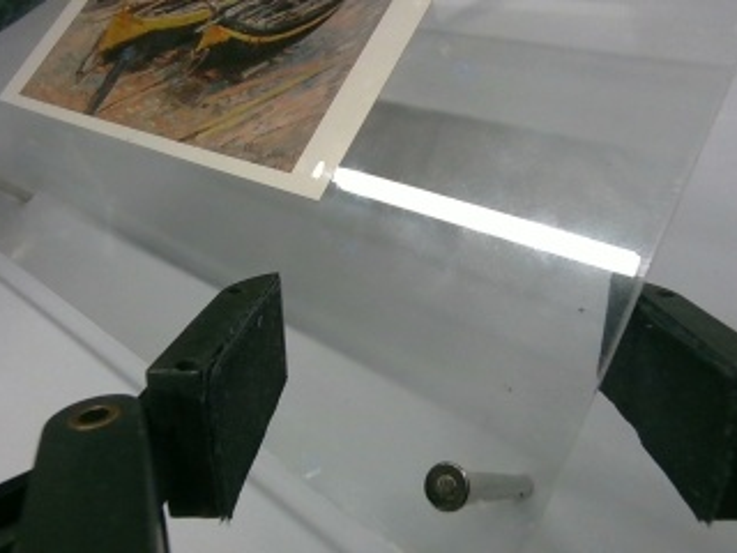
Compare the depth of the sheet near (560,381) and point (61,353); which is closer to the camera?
The sheet near (560,381).
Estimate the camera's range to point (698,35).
8.5 inches.
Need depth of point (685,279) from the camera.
6.1 inches.
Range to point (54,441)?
2.7 inches.
